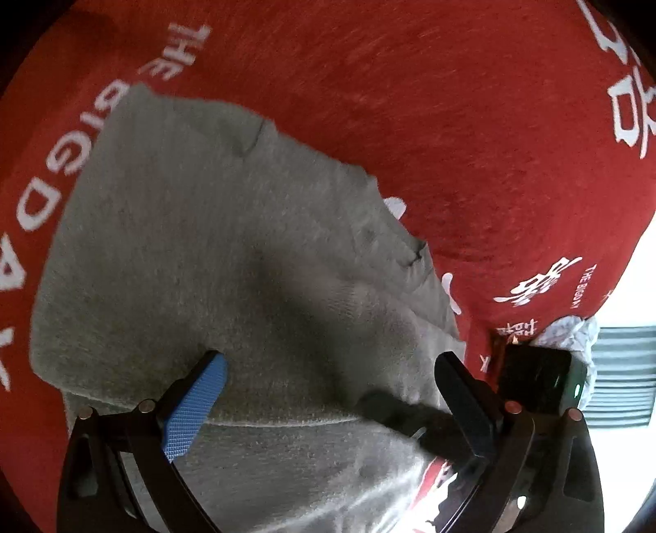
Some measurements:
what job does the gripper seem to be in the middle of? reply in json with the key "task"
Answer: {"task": "folding or handling a piece of fabric"}
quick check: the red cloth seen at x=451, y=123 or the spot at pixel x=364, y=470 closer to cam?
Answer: The red cloth seen at x=451, y=123.
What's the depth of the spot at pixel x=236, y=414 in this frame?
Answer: 4.6 inches.
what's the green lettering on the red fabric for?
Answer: the lettering is white, not green
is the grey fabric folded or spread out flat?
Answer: folded
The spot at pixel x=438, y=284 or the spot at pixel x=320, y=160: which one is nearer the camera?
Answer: The spot at pixel x=320, y=160.
